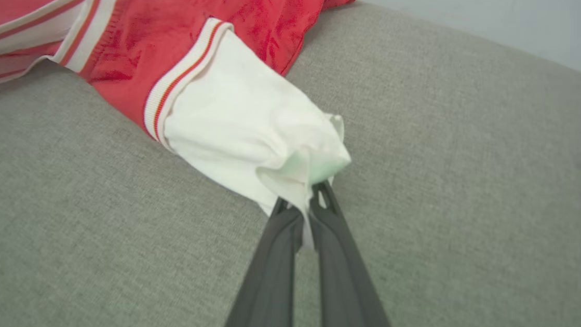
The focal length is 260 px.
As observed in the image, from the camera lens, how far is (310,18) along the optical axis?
203mm

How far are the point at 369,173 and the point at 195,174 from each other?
106 mm

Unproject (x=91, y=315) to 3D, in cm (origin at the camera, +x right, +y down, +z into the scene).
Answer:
(-9.8, 7.5, 12.4)

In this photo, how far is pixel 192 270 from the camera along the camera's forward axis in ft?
0.43

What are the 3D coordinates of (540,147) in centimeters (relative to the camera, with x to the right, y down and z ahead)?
(18.3, -1.2, 17.1)

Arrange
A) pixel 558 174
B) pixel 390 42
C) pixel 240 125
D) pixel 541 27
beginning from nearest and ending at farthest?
pixel 240 125, pixel 558 174, pixel 390 42, pixel 541 27

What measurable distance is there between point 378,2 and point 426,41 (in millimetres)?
253

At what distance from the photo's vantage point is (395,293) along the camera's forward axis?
0.13 metres

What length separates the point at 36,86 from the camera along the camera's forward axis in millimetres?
188

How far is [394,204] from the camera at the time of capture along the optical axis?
0.480 ft

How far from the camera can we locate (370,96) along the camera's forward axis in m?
0.19

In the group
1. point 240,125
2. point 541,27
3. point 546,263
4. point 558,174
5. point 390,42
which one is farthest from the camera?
point 541,27

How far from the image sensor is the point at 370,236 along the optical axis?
138mm

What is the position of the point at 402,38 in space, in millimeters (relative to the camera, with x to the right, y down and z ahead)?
(105, -118, 230)

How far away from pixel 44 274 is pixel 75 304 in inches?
1.01

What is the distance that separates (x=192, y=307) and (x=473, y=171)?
0.18m

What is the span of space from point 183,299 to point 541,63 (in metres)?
0.36

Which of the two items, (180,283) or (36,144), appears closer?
(180,283)

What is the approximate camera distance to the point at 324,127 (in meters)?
0.10

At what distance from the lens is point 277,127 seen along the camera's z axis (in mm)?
104

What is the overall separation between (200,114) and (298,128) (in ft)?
0.17

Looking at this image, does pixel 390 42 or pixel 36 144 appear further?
pixel 390 42
